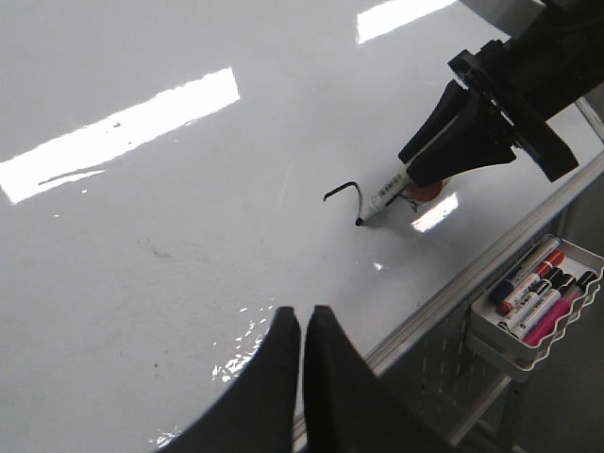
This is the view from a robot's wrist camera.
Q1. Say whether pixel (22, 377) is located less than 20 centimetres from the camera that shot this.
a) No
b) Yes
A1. a)

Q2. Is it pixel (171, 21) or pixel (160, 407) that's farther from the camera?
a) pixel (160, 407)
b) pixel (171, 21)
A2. b)

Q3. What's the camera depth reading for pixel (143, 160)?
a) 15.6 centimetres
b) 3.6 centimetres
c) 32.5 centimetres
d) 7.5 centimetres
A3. c)

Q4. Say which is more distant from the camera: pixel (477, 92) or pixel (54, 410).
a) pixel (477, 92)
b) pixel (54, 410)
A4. a)

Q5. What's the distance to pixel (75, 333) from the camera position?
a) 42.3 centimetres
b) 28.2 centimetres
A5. b)

